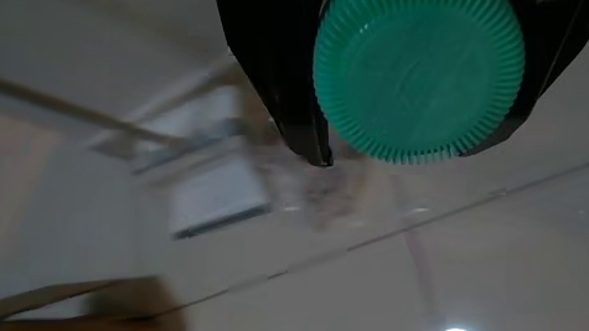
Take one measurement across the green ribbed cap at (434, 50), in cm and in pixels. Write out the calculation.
Physical span ≈ 2.9 cm
Edges: (314, 50), (523, 50)
Apparent span = 523 − 314 = 209 px
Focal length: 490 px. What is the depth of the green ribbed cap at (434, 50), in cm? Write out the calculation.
Distance = focal length × physical span / apparent span = 490 × 2.9 / 209 = 6.8 cm
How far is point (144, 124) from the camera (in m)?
0.886
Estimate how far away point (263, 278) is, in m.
0.812
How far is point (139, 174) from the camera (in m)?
0.868
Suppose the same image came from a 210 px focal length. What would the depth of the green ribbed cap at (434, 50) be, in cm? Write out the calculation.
Distance = focal length × physical span / apparent span = 210 × 2.9 / 209 = 2.9 cm
